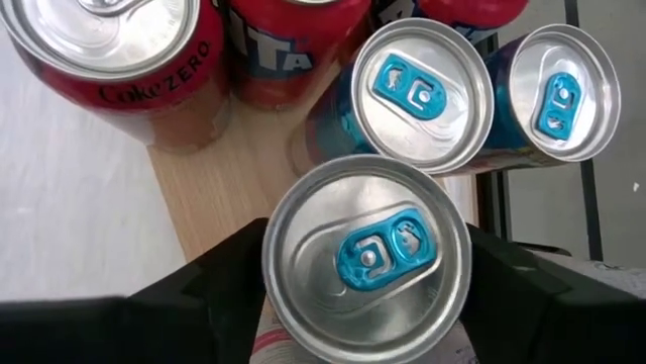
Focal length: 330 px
From the wrist camera view, how far is the blue-tabbed can @ (365, 256) from the fingertips, in centimeters? -> about 2.8 centimeters
